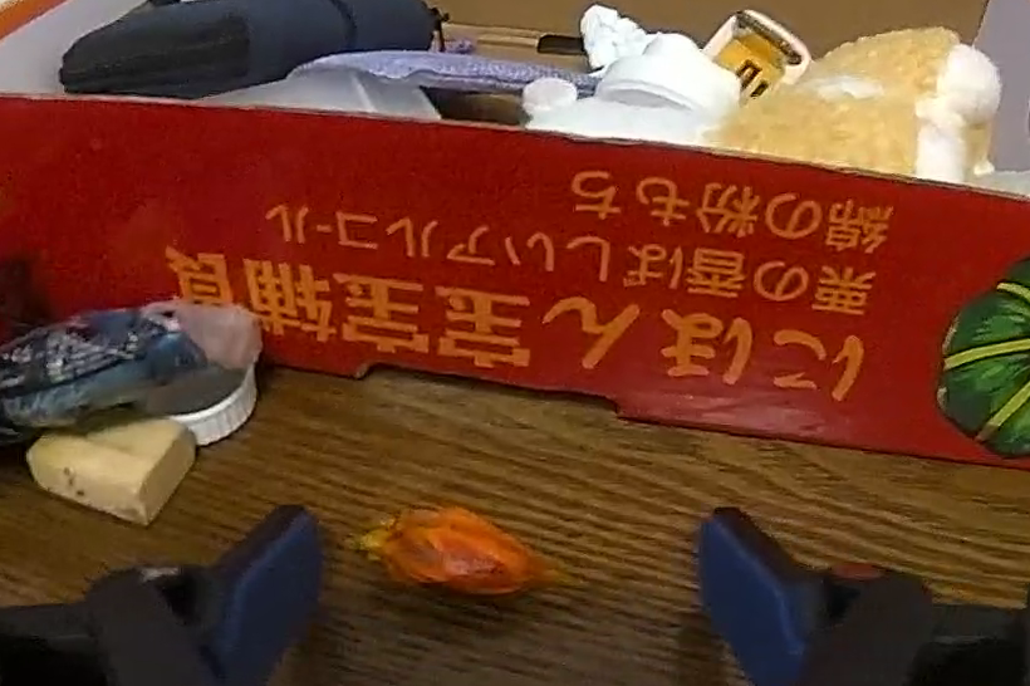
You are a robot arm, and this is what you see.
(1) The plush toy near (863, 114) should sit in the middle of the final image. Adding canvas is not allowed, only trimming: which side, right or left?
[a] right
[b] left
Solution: b
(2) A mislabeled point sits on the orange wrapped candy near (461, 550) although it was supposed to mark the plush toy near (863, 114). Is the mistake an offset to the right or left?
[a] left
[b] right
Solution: a
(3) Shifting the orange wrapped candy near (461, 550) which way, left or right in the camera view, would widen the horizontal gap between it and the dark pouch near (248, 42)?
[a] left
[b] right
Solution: b
